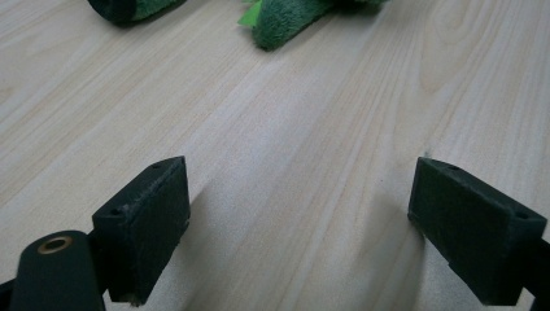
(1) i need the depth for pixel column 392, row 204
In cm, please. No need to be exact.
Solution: 10
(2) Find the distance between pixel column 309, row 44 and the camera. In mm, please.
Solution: 145
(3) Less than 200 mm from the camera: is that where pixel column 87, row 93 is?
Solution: Yes.
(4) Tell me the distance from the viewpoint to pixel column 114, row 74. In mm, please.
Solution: 135
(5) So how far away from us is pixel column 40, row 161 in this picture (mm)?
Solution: 113
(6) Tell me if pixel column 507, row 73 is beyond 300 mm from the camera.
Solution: No.
